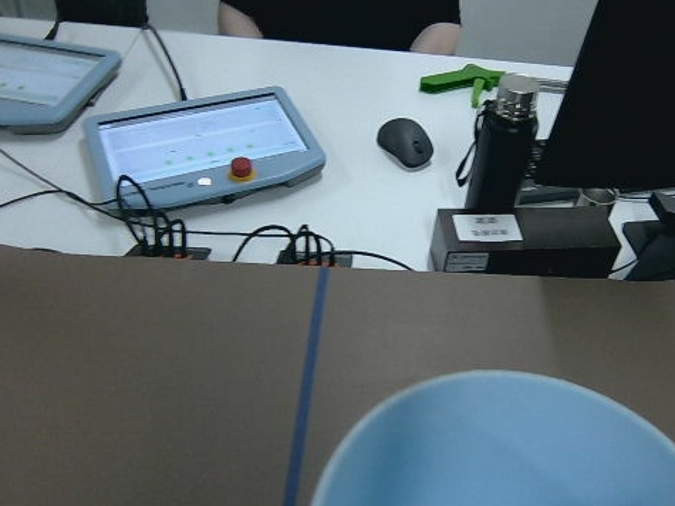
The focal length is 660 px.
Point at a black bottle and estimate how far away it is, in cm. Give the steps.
Position in the image: (506, 138)
Endpoints: (491, 212), (518, 75)
Size in pixels = sqrt((518 - 491)^2 + (212 - 75)^2) = 140 px
Physical size ≈ 16.6 cm
Distance = focal length * physical size / size in pixels = 660 * 16.6 / 140 = 78.3 cm
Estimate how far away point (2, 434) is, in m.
0.510
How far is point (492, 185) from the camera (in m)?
0.804
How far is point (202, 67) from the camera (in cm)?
106.8
